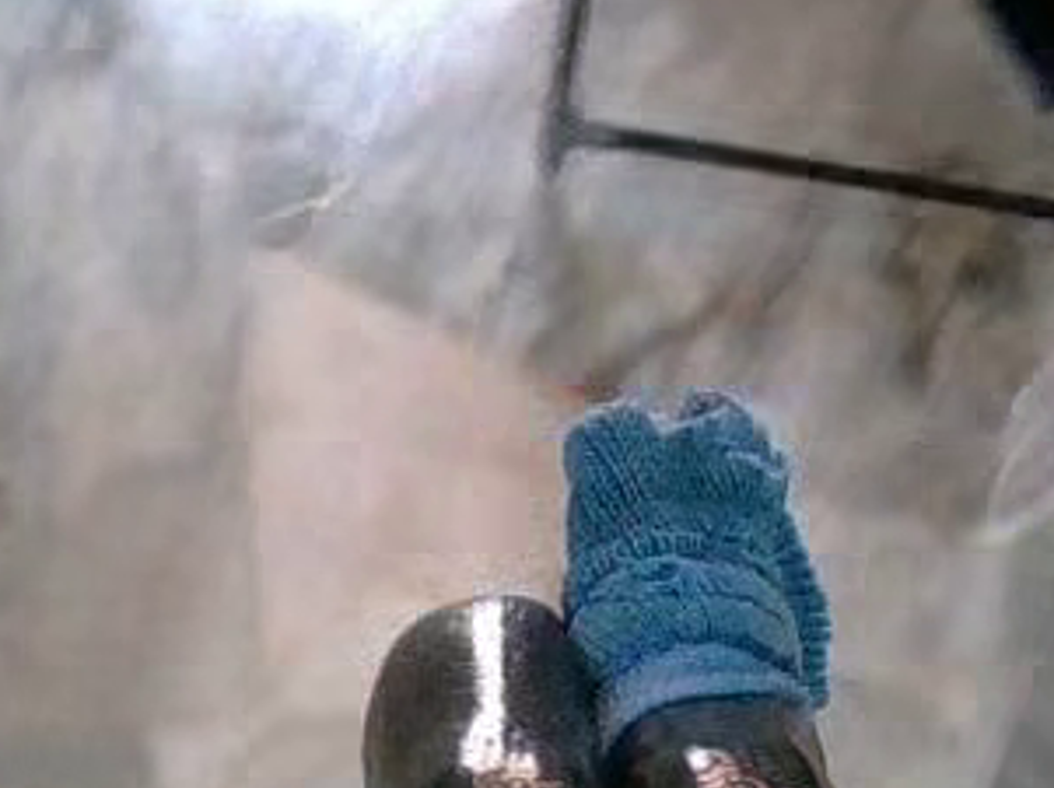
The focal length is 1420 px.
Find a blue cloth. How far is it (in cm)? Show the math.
Location: (695, 593)
Opposite edges: (568, 582), (798, 539)
Span in pixels = sqrt((798 - 568)^2 + (582 - 539)^2) = 234 px
Actual span ≈ 1.6 cm
Depth = focal length * actual span / span in pixels = 1420 * 1.6 / 234 = 9.7 cm
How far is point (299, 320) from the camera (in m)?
1.017
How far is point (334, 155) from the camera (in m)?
1.111
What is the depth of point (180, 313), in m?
1.009
